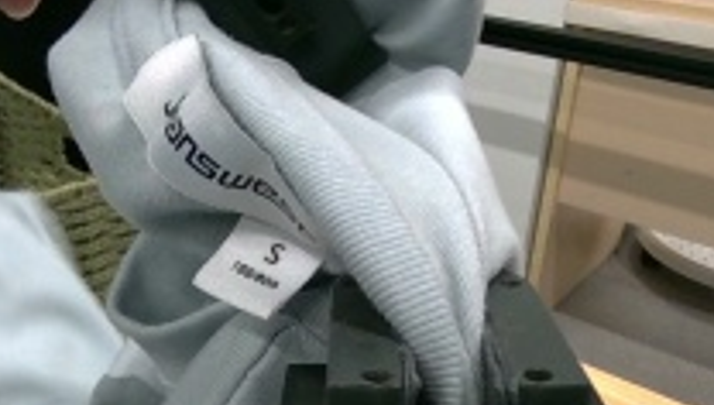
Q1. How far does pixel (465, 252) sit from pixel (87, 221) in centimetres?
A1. ~36.8 cm.

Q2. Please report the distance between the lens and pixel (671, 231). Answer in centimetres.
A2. ~145.6 cm.

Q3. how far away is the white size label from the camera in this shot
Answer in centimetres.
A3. ~12.6 cm.

